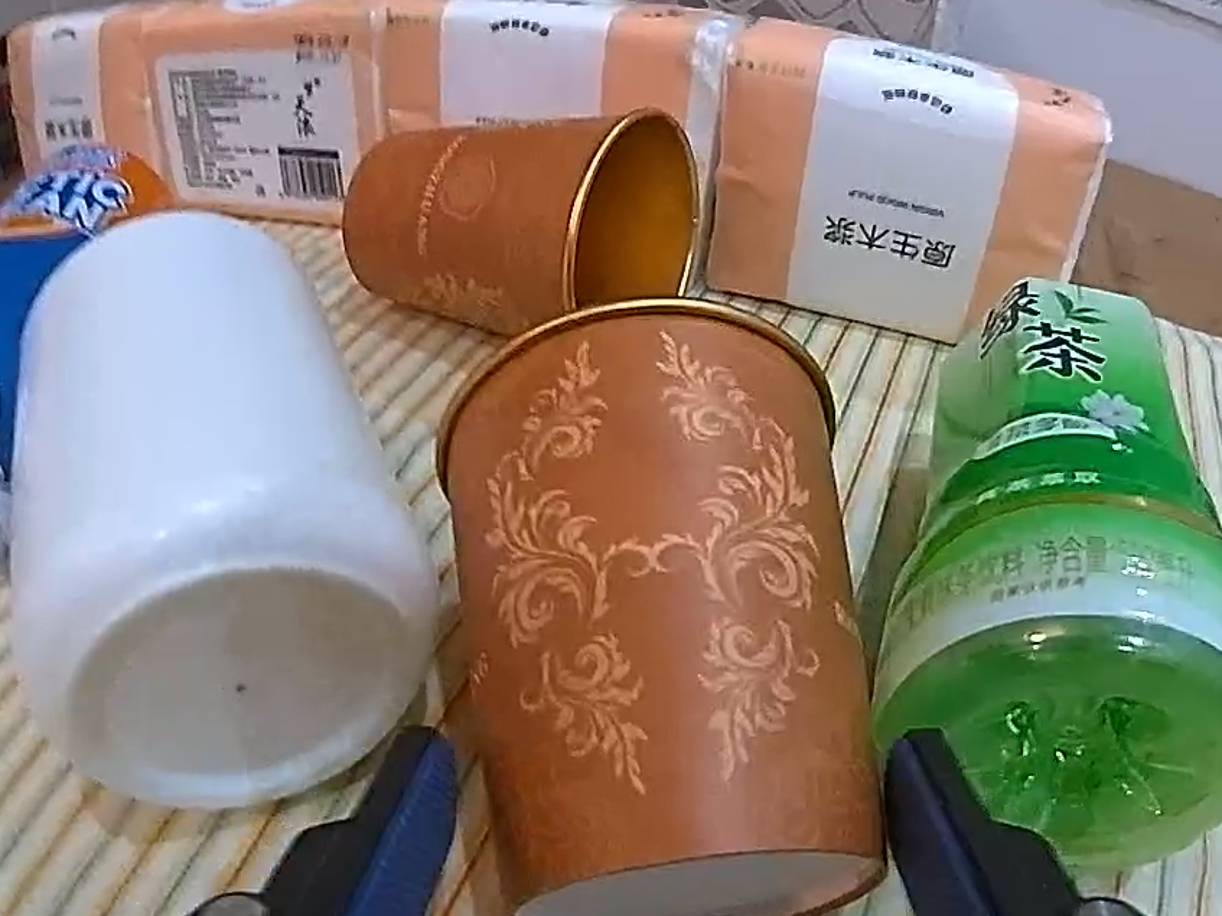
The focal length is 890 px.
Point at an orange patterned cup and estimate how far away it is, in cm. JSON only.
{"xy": [649, 544], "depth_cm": 11.5}
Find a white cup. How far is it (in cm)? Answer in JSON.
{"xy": [225, 590], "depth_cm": 10.6}
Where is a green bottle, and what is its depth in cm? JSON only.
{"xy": [1075, 629], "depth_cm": 11.1}
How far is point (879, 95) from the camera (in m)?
0.220
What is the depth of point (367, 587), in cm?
11.9
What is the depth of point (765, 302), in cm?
27.5
